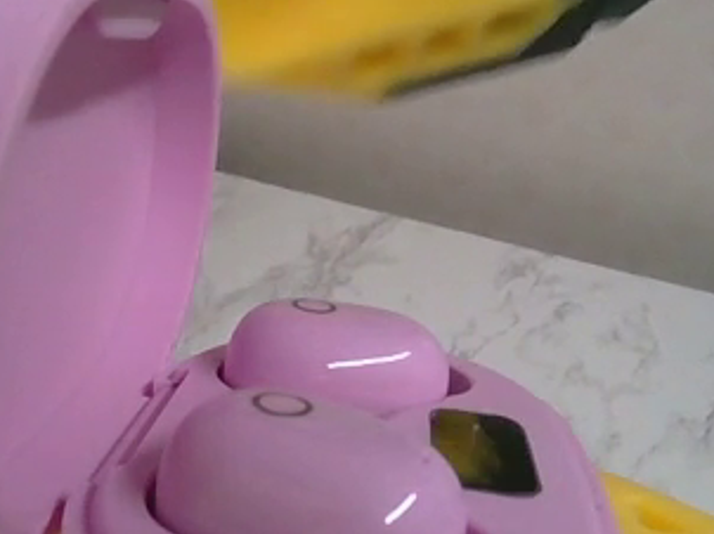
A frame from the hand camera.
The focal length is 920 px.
Which is more close to camera, the point at (24,478) or the point at (660,161)?
point at (24,478)
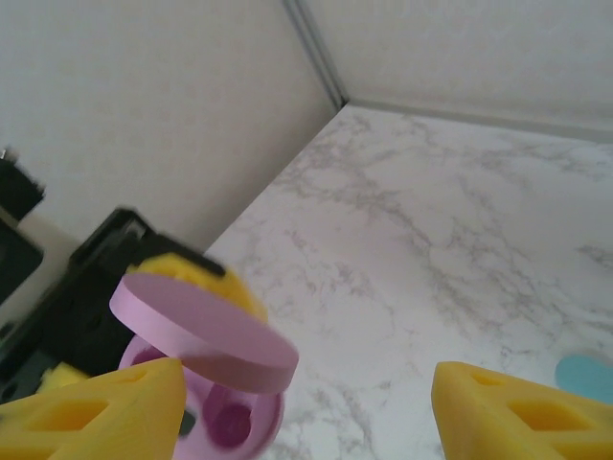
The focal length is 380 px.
Which is more close to camera, the point at (385,23) or the raised lid at (201,331)?
raised lid at (201,331)
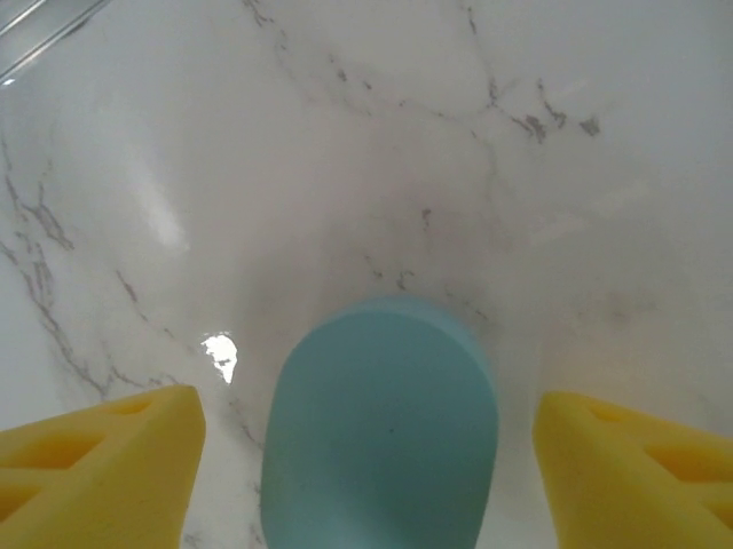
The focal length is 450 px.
Which is more close to camera, the point at (688,463) or the point at (88,55)?
point at (688,463)
